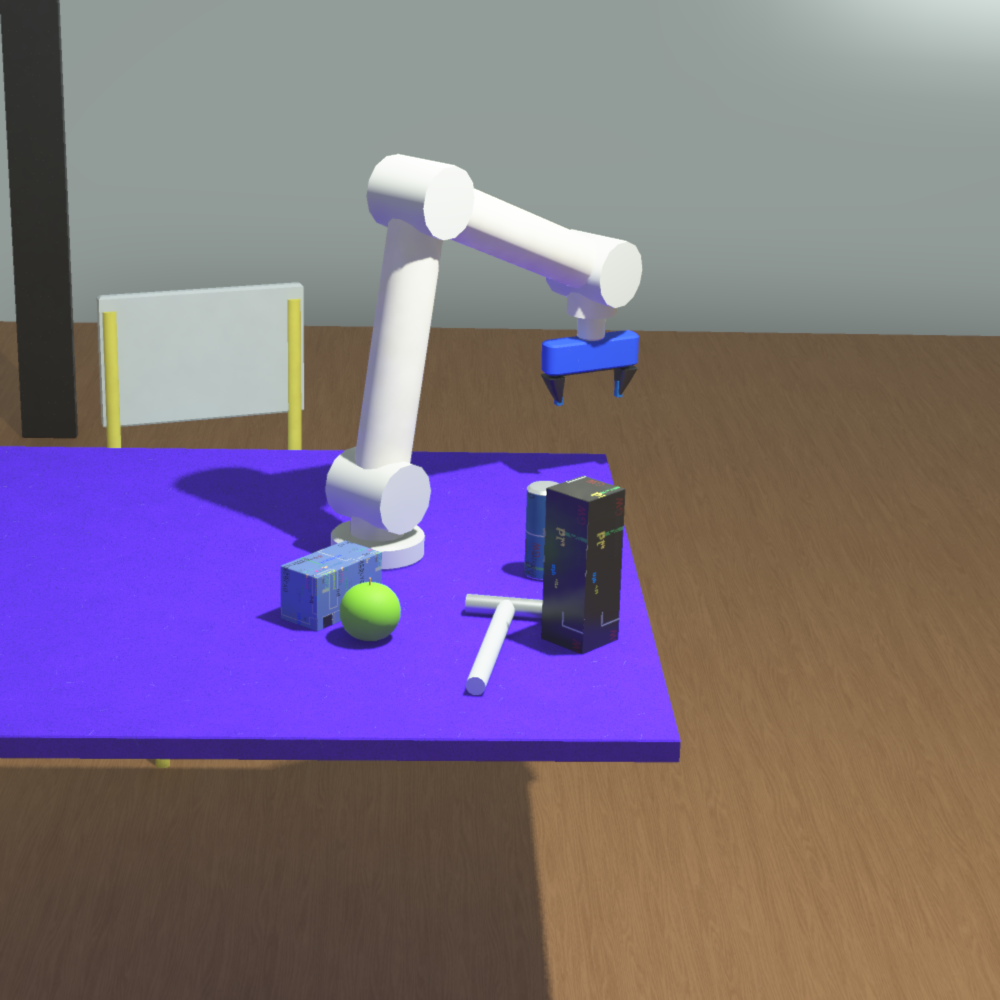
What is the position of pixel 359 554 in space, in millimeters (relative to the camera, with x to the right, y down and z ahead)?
(-189, 73, 2899)

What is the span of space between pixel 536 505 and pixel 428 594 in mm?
194

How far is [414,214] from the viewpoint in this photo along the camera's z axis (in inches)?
115.90

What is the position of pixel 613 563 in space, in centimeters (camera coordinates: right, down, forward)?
(14.7, 8.2, 279.1)

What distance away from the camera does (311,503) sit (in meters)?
3.310

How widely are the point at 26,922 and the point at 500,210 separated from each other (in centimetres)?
150.6

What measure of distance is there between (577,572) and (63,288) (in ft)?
11.638

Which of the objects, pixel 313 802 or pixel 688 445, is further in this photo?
pixel 688 445

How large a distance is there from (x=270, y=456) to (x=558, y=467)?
1.542 feet

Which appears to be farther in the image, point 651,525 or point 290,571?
point 651,525

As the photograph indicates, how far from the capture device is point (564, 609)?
9.167 feet

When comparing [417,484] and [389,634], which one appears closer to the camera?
[389,634]

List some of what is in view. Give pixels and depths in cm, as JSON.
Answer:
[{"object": "box", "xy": [582, 564], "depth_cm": 275.3}]

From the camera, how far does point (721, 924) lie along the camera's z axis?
3713 millimetres

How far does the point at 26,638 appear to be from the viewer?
9.174ft

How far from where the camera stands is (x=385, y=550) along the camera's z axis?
3040 millimetres

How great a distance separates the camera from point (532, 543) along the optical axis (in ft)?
9.883

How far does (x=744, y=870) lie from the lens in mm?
3892
